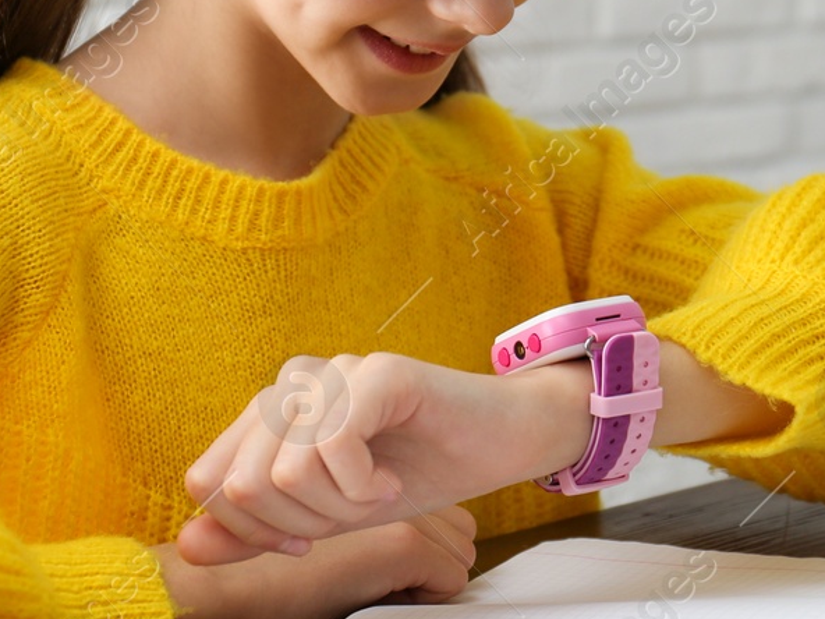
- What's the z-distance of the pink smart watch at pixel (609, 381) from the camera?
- 0.890 m.
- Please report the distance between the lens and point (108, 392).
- Depth: 0.950 m.
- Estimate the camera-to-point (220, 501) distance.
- That's 0.816 m.
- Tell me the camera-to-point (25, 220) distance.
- Approximately 0.922 m.
